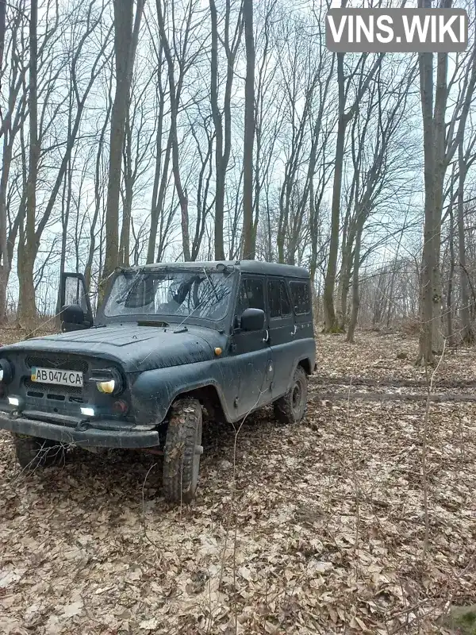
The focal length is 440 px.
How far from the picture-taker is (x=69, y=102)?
21.2 metres

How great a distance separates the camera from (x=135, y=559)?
3.03 m

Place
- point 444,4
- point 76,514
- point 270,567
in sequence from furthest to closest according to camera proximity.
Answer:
1. point 444,4
2. point 76,514
3. point 270,567

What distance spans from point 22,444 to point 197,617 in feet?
8.29

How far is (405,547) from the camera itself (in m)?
3.14

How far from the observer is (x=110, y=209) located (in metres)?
9.24

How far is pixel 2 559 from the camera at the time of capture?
3072 mm

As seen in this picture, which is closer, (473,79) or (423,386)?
(423,386)

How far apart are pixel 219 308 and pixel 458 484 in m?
2.91

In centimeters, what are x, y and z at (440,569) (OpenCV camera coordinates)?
(134, 166, 289)

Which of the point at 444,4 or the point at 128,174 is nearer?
the point at 444,4

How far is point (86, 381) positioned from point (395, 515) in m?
2.73

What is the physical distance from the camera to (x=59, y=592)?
2727mm

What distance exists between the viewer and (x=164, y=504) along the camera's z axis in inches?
146

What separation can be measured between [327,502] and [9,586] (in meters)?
2.44

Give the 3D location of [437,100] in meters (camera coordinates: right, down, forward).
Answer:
(4.83, -5.26, 10.62)

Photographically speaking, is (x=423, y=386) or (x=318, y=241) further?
(x=318, y=241)

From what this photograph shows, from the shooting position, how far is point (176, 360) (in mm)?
3713

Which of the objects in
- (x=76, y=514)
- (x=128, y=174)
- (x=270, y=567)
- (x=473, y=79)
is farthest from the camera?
(x=128, y=174)

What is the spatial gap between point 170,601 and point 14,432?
88.5 inches

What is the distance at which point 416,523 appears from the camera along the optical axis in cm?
347

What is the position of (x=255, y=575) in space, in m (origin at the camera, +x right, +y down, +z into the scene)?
(0.12, 1.68, 2.86)

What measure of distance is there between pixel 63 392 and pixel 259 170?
23620mm
